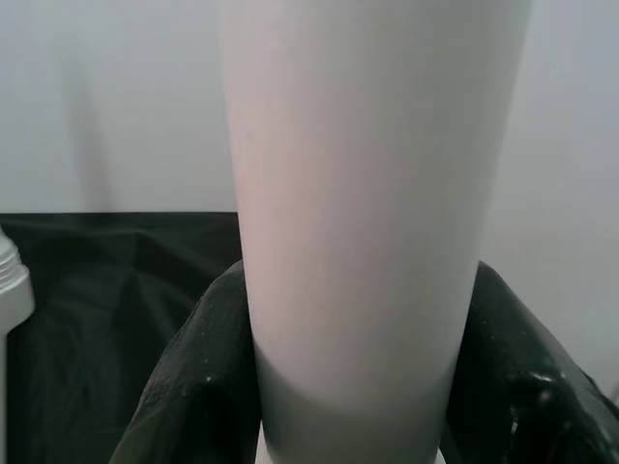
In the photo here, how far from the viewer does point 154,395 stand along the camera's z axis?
5.6 cm

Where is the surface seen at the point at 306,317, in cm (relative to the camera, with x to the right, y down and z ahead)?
(-0.1, 1.3, 5.5)

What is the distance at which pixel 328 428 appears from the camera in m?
0.062

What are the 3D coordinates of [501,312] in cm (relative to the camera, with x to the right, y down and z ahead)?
(3.1, 1.4, 6.3)

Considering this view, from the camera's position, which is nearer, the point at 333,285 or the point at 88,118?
the point at 333,285

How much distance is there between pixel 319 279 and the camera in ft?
0.176

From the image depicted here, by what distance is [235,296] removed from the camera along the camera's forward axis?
0.228 feet

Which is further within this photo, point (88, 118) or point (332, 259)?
point (88, 118)

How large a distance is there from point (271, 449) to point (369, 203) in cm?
5.0

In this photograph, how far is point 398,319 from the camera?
0.055 metres

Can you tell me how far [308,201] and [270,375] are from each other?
0.030m

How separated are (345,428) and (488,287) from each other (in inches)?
1.34

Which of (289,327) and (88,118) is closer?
(289,327)

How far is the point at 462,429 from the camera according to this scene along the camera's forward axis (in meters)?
0.065

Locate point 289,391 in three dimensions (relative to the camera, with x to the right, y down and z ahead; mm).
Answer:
(-3, 26, 61)

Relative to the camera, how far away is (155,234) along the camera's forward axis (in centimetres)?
51.8

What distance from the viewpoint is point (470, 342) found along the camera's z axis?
0.204 feet

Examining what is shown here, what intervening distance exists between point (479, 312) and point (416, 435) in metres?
0.023

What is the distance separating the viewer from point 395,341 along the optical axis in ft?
0.182

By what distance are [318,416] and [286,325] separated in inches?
0.64
